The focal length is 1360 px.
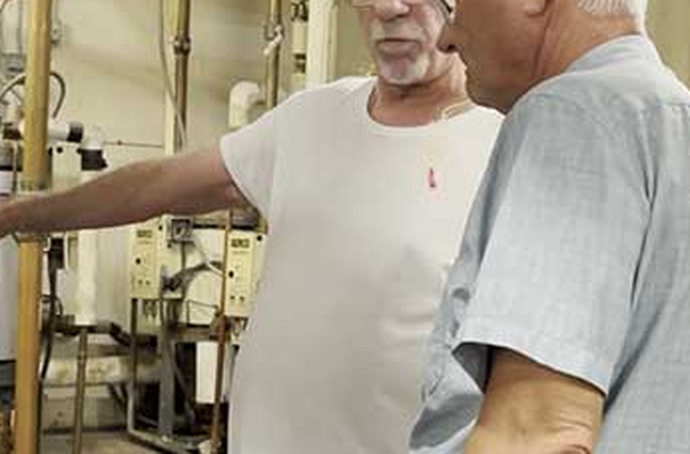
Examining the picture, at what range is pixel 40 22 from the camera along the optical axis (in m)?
4.23

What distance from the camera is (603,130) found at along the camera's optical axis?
40.7 inches

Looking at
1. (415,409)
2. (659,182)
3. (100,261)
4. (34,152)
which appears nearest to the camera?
(659,182)

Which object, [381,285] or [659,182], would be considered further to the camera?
[381,285]

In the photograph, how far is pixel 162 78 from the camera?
21.0 ft

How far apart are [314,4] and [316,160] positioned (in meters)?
3.51

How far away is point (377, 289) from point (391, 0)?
0.35 m

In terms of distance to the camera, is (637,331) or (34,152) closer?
(637,331)

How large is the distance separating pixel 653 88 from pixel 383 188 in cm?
62

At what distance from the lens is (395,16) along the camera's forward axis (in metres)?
1.65

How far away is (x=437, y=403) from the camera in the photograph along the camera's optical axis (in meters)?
1.13

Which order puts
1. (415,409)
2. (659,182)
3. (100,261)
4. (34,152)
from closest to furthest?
(659,182), (415,409), (34,152), (100,261)

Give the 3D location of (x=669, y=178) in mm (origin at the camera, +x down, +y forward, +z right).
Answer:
(-38, 1047, 253)

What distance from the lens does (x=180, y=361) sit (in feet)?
19.6

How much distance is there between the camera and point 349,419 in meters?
1.62

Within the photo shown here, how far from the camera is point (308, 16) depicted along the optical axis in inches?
212

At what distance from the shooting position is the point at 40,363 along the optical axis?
472 centimetres

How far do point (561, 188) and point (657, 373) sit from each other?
0.17m

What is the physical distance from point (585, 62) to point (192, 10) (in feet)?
17.6

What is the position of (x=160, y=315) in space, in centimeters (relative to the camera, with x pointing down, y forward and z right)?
(37, 569, -76)

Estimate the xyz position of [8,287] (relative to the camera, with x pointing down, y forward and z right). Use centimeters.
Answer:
(19, 440, -107)

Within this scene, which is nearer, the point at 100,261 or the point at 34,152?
the point at 34,152

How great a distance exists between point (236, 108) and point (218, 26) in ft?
2.87
